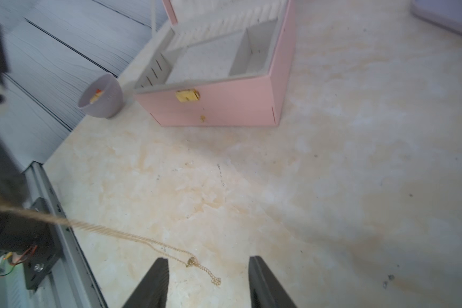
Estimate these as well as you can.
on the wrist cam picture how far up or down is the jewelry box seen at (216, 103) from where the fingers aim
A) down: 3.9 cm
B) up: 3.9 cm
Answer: B
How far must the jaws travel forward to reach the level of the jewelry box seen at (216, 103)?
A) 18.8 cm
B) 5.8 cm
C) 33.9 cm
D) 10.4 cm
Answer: A
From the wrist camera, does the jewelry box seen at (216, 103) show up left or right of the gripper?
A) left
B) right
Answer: B
